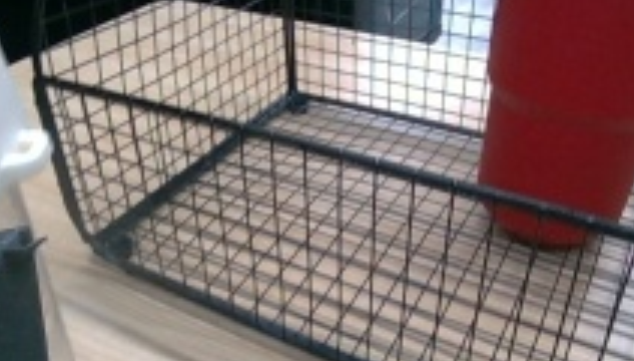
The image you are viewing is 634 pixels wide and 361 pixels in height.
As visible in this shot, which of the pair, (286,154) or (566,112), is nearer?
(566,112)

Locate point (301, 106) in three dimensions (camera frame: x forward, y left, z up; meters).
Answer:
(0.465, 0.011, 0.052)

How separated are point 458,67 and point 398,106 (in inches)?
3.77

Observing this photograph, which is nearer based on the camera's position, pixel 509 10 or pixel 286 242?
pixel 509 10

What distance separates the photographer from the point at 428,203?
1.199ft

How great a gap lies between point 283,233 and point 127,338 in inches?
3.84

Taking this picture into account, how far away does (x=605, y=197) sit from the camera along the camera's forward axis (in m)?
0.30

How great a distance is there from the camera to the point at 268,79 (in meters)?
0.52

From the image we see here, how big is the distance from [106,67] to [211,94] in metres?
0.11

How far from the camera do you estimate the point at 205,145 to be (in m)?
0.43

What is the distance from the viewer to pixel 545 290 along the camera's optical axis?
0.985ft

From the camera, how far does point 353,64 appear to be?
0.54 meters

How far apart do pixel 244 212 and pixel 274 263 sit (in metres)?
0.05

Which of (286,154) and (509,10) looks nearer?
(509,10)

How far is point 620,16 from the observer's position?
0.805 ft

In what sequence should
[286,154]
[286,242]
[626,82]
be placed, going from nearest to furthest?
1. [626,82]
2. [286,242]
3. [286,154]

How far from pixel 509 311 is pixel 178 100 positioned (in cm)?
30.3

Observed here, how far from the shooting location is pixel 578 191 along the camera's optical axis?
29.2cm

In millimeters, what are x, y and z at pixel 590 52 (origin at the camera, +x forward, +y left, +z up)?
(255, -106, 49)

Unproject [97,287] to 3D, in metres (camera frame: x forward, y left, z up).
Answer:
(0.313, 0.106, -0.052)

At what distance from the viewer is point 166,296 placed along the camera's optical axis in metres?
0.31

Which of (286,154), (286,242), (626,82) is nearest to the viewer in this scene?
(626,82)

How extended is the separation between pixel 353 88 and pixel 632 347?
0.28 meters
